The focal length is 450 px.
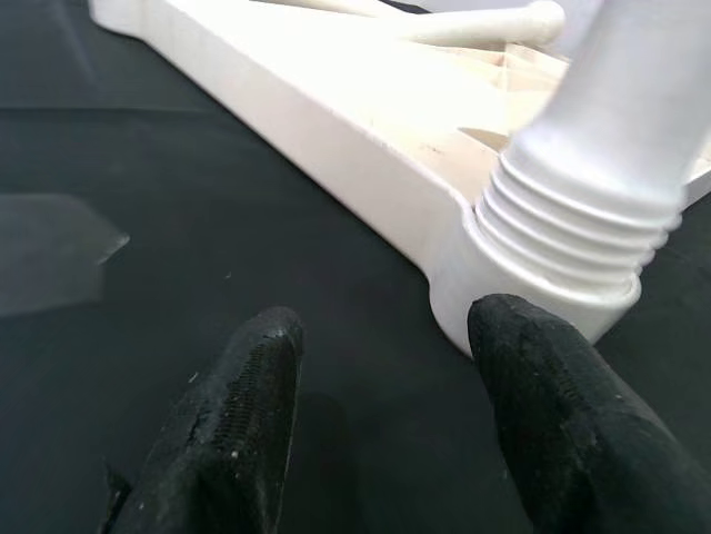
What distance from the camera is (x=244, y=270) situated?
17.1cm

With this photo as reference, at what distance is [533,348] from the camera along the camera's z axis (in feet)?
0.241

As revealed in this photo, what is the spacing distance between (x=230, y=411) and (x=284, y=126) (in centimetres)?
19.5

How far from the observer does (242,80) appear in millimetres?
250

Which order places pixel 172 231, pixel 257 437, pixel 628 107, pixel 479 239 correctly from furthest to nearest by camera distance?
pixel 172 231, pixel 479 239, pixel 628 107, pixel 257 437

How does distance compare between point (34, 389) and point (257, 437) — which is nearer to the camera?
point (257, 437)

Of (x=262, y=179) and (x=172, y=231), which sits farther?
(x=262, y=179)

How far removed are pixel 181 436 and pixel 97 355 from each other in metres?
0.083

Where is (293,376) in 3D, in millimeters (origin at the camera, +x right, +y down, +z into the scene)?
(-12, 21, 87)

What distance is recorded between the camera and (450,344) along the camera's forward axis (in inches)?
6.54

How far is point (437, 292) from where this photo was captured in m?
0.171

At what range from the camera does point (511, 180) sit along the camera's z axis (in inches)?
5.17

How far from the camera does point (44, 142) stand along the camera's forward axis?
20.1 cm

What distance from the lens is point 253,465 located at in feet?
0.201

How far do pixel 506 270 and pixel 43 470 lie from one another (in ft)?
0.415

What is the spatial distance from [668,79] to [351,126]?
118 millimetres

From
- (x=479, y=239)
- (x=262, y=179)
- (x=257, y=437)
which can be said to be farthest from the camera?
(x=262, y=179)

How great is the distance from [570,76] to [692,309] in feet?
0.595

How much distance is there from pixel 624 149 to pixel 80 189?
0.193 m

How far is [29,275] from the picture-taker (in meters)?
0.143

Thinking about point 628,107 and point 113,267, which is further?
point 113,267

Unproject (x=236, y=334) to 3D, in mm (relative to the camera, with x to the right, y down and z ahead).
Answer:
(-23, 13, 85)

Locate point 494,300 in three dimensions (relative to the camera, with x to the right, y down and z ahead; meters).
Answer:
(0.028, 0.007, 0.091)
